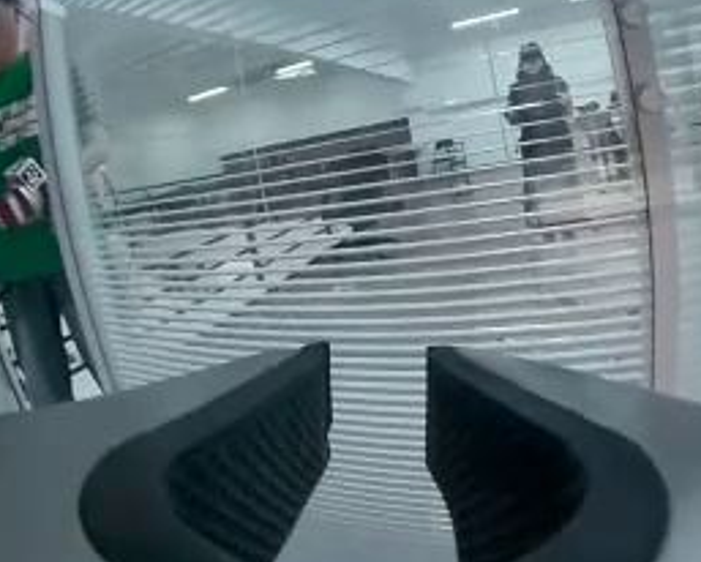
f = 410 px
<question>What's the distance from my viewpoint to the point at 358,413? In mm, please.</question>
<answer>~705 millimeters.</answer>
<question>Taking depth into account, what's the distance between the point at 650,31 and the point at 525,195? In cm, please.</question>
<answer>~24.2 centimeters.</answer>
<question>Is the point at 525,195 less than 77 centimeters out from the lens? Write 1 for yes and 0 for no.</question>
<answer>1</answer>
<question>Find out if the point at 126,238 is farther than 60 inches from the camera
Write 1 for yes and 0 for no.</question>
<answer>0</answer>
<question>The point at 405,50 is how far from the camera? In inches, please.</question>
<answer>~18.2 inches.</answer>
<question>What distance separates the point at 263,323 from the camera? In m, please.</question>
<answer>~0.718 meters.</answer>
